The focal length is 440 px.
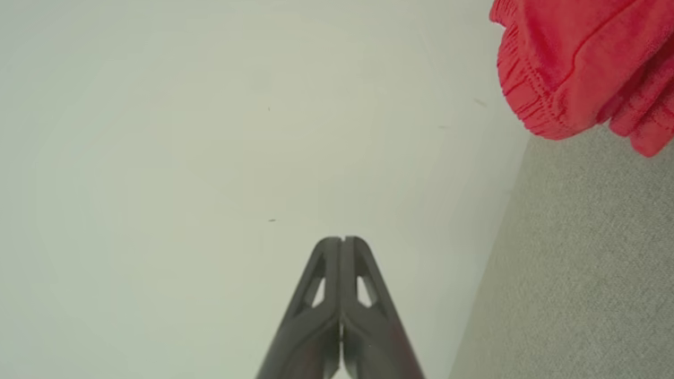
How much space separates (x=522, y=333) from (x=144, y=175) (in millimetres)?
467

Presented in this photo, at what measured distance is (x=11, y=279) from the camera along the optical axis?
66.9cm

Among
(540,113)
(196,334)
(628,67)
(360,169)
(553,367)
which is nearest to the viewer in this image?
(628,67)

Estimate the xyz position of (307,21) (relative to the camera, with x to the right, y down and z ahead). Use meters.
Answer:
(-0.029, -0.169, 0.447)

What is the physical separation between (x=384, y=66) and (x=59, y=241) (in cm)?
51.0

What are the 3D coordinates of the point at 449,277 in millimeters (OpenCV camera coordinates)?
(163, 129, 626)

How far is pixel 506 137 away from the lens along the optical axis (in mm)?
501

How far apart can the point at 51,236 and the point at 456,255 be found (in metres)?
0.567

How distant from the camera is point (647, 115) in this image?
0.154 meters

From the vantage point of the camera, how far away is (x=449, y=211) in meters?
0.564

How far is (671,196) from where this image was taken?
0.180 meters

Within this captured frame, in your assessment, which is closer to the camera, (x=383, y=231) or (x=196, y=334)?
(x=383, y=231)

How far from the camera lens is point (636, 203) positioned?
0.203m

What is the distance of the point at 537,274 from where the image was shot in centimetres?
30.8

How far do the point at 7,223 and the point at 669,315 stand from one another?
2.417 ft

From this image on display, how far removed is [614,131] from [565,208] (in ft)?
0.424

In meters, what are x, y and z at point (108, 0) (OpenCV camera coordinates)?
(-0.228, -0.188, 0.446)

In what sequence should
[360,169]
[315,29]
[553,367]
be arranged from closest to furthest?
[553,367] → [315,29] → [360,169]

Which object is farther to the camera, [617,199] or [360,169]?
[360,169]

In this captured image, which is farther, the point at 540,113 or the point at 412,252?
the point at 412,252

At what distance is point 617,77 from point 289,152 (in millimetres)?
419

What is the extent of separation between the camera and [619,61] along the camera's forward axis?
14.0 centimetres

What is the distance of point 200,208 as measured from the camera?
0.585 meters
